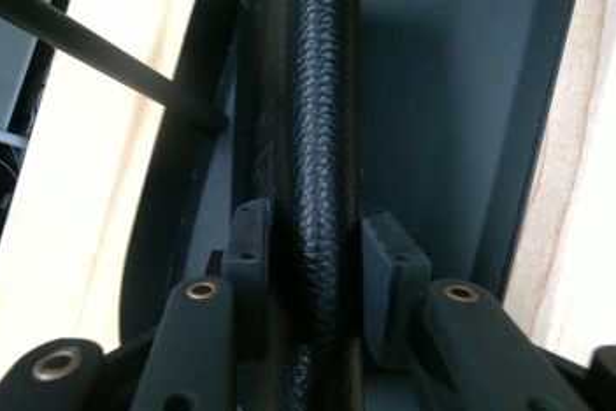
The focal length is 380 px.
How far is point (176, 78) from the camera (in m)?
0.18
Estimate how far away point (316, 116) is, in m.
0.10
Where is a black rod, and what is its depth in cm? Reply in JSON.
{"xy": [125, 74], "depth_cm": 15.7}
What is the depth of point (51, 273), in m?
0.27
